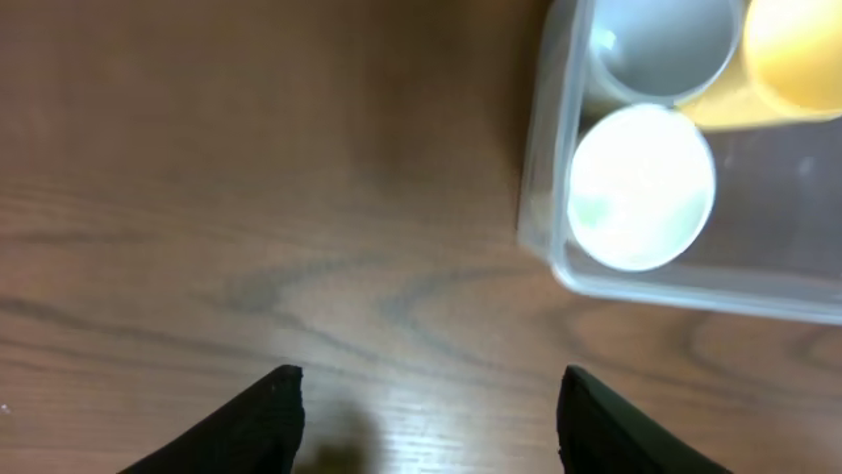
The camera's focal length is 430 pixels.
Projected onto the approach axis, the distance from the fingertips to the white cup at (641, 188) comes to 12.1 centimetres.
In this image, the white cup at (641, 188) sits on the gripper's right.
